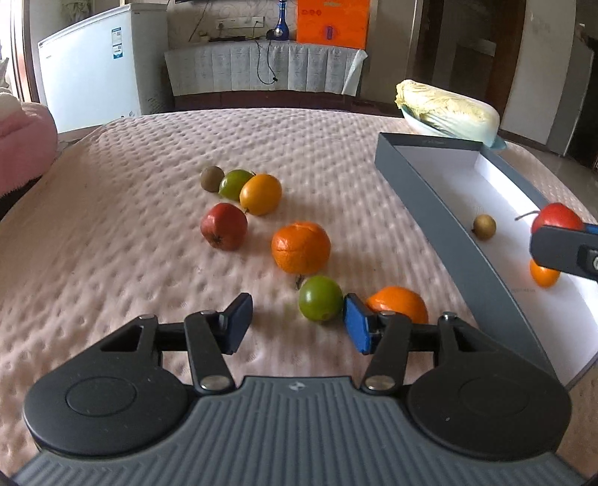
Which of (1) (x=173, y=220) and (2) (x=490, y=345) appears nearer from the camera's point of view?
(2) (x=490, y=345)

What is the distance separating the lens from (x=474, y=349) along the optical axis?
0.242 ft

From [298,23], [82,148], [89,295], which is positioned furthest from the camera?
[298,23]

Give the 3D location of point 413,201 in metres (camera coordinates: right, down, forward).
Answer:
(0.107, -0.031, 0.244)

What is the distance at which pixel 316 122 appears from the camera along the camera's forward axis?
0.412m

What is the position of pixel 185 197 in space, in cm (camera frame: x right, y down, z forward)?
(-10.9, -3.6, 25.4)

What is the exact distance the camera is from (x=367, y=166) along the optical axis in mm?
316

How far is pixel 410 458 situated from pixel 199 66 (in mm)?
1857

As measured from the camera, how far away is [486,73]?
80.50 inches

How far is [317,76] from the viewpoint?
147.9 centimetres

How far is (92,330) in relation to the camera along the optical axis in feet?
0.466

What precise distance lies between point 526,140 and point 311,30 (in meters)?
2.381

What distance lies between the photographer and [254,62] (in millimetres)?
1408

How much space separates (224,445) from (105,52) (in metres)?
1.862

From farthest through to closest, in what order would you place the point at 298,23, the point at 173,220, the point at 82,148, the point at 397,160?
the point at 298,23
the point at 82,148
the point at 397,160
the point at 173,220

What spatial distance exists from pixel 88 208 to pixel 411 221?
32.7cm

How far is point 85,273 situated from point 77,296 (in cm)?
2.3

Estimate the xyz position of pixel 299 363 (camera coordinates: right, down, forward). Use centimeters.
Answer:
(0.1, 7.2, 14.6)

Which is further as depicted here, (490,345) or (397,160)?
(397,160)

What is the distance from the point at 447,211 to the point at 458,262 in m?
0.039

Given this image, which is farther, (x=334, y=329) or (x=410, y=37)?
(x=410, y=37)

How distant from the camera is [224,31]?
1.571m

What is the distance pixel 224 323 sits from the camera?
4.31 inches
